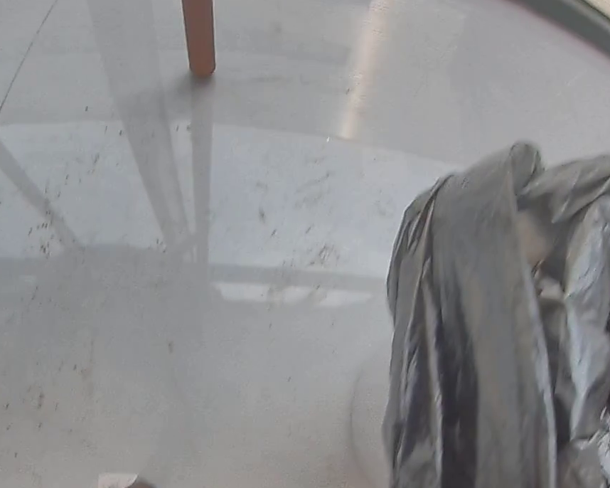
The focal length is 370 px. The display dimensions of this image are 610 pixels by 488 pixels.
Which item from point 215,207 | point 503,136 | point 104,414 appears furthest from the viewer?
point 503,136

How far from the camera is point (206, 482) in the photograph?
0.248 metres

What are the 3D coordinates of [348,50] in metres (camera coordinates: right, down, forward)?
(0.055, -0.255, 0.480)

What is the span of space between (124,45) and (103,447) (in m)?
0.440

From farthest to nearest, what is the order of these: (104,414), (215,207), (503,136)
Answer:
(503,136)
(215,207)
(104,414)

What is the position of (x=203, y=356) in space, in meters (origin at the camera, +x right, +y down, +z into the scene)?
(-0.084, 0.090, 0.289)

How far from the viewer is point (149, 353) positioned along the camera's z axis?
0.924ft

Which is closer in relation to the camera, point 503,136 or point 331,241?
point 331,241

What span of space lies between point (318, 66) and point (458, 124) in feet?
0.621

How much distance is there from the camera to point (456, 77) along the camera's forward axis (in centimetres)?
51.4

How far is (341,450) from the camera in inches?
10.98

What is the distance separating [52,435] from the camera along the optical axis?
0.237m

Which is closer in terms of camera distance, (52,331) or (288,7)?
(52,331)

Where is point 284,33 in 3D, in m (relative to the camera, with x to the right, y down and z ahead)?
(-0.024, -0.274, 0.469)

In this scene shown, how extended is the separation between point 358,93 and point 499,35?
37.7cm

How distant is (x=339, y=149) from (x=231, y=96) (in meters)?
0.131

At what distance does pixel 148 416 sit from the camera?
261 millimetres

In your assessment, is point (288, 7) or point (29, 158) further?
point (288, 7)

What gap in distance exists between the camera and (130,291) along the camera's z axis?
0.981ft

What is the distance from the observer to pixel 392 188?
40.4 cm

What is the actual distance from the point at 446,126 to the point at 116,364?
459 mm

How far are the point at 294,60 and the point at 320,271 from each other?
0.273 m

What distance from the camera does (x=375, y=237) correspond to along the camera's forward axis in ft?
1.228
